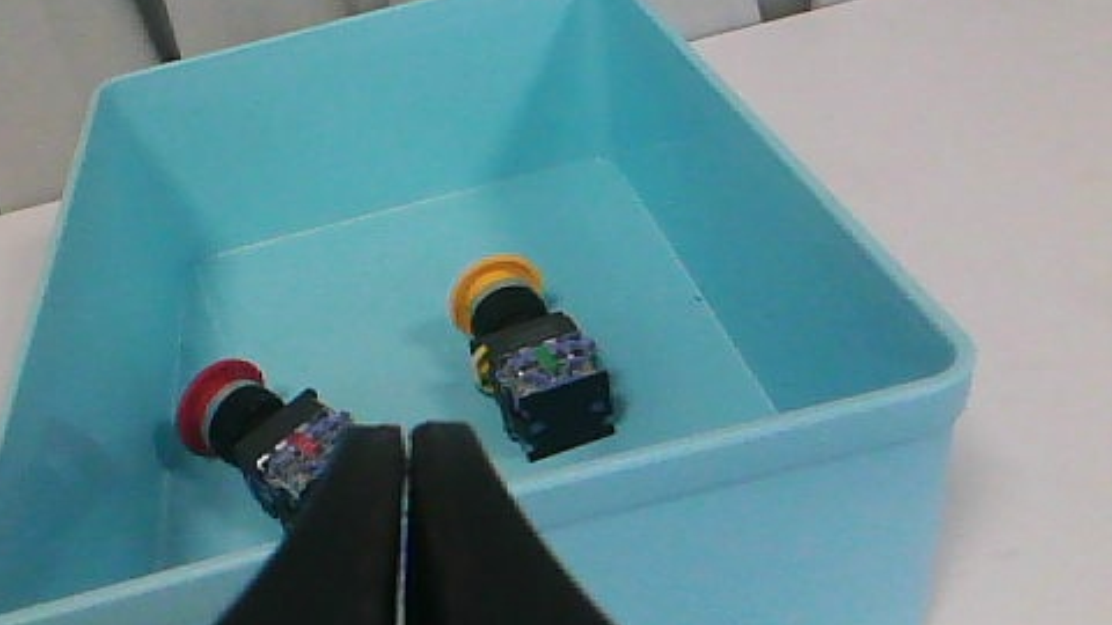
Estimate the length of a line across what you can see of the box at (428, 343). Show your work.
Actual size ≈ 24.9 cm
Endpoints: (18, 368), (941, 314)
Size in the image = sqrt((941 - 18)^2 + (368 - 314)^2) = 925 px
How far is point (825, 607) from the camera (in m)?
0.290
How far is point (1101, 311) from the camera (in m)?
0.407
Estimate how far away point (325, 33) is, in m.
0.510
